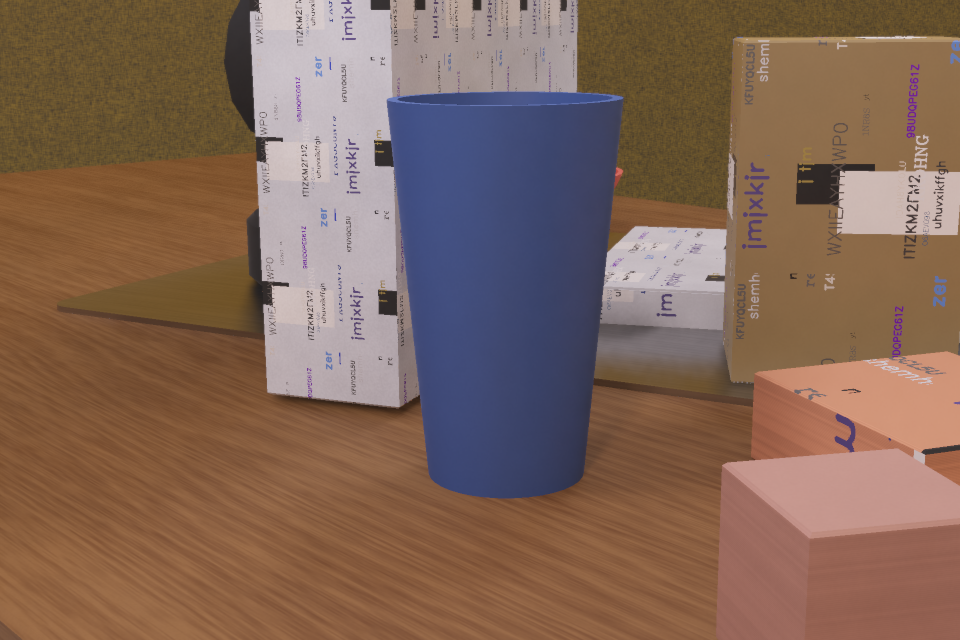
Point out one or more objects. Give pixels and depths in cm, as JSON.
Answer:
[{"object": "box", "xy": [842, 201], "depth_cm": 45.8}]

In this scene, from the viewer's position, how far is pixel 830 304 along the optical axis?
1.530 ft

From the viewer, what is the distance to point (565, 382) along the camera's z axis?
0.37 m

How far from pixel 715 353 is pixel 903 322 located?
81 mm

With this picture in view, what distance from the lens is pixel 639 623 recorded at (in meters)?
0.29

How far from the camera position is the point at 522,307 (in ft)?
1.17

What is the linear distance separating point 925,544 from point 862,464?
0.03 meters

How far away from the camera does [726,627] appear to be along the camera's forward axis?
0.28 m

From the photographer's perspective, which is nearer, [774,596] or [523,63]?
[774,596]

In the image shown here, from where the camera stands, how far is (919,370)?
0.40 metres

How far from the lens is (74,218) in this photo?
2.985ft

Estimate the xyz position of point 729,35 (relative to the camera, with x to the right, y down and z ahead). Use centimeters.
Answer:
(66.9, -76.3, 350.8)

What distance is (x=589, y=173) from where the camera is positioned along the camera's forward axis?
1.158 ft

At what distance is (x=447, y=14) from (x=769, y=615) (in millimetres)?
271

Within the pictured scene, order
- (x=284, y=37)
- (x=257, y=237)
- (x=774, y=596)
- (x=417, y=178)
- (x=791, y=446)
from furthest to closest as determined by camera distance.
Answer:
(x=257, y=237)
(x=284, y=37)
(x=791, y=446)
(x=417, y=178)
(x=774, y=596)

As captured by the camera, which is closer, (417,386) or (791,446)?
(791,446)

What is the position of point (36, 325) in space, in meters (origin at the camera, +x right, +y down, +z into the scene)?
(-0.200, 0.002, 0.590)
